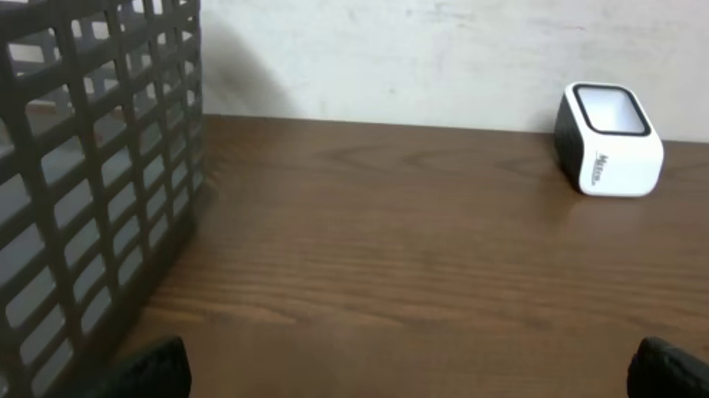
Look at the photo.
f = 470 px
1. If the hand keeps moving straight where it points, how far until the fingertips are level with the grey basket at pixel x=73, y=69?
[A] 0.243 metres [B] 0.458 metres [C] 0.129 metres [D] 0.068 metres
C
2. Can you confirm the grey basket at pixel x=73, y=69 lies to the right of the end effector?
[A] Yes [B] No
B
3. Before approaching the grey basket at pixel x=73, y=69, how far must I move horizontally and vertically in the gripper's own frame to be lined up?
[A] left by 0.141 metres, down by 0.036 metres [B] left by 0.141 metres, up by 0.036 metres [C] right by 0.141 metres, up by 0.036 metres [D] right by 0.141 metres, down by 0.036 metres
B
